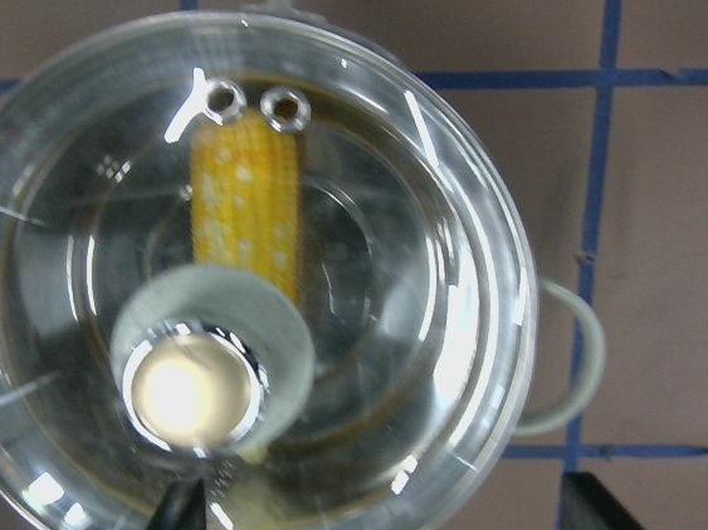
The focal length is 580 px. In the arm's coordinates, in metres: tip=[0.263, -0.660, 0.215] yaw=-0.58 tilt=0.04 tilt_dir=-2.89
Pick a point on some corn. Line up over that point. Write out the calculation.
Corn: at (245, 171)
Where the gripper would land: (364, 337)
Gap right in the picture ≈ -0.052 m
Gap up in the picture ≈ 0.092 m
Picture right, in the arm's axes = (cos(yaw), sin(yaw)) = (cos(-0.58), sin(-0.58)) = (0.836, -0.548)
Picture up, in the arm's axes = (-sin(yaw), cos(yaw)) = (0.548, 0.836)
Move = gap right · picture right + gap up · picture up = -0.052 · (0.836, -0.548) + 0.092 · (0.548, 0.836) = (0.007, 0.105) m
Goal = tip + move = (0.263, -0.660) + (0.007, 0.105) = (0.270, -0.555) m
Length of the move = √(0.007² + 0.105²) = 0.105 m
Lined up before the move (within 0.02 m)? 0.105 ≥ 0.02, so no
